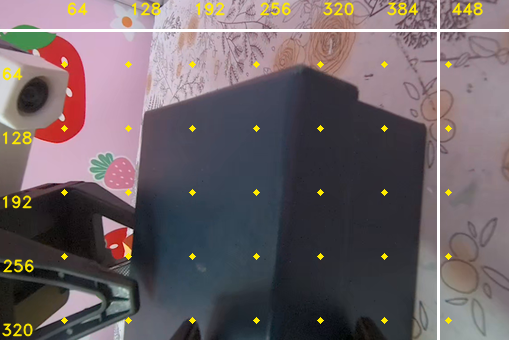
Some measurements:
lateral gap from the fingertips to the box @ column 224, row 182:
0.016 meters to the left
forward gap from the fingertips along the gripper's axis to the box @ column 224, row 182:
0.025 meters
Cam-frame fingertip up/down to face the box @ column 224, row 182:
Up
